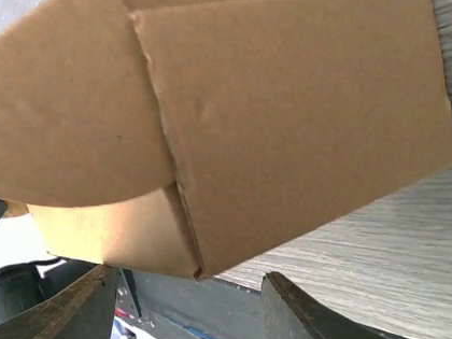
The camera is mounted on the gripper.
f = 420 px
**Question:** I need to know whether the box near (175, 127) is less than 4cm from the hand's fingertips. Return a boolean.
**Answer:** false

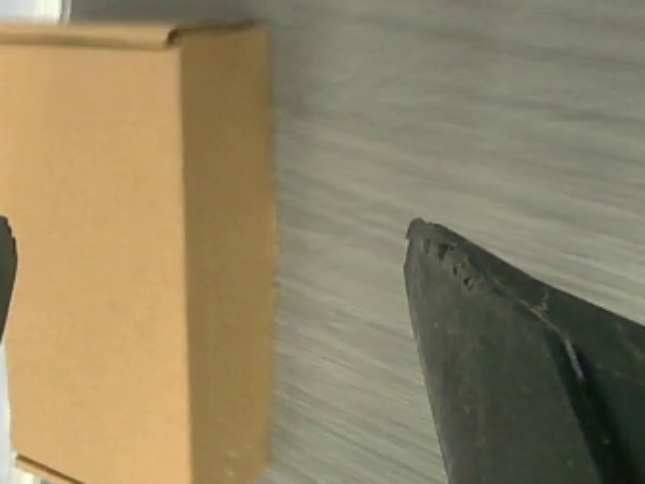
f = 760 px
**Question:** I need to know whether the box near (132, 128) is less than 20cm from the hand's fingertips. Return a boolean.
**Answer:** true

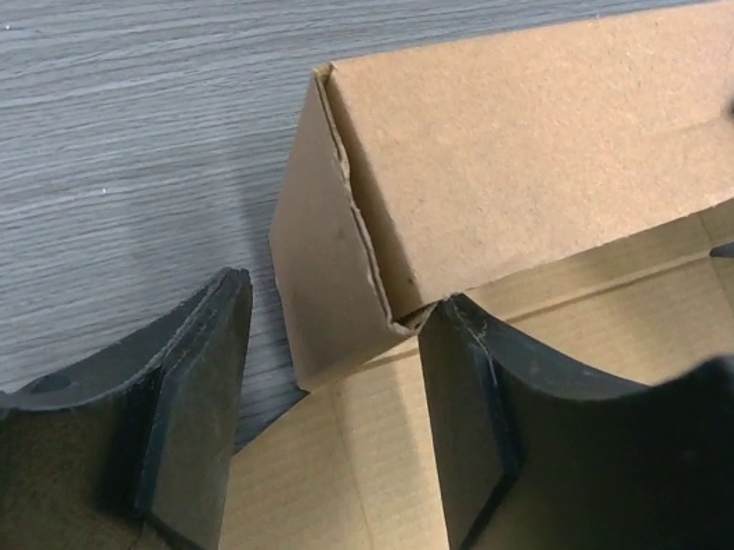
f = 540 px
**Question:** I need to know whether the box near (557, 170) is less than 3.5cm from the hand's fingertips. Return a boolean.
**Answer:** false

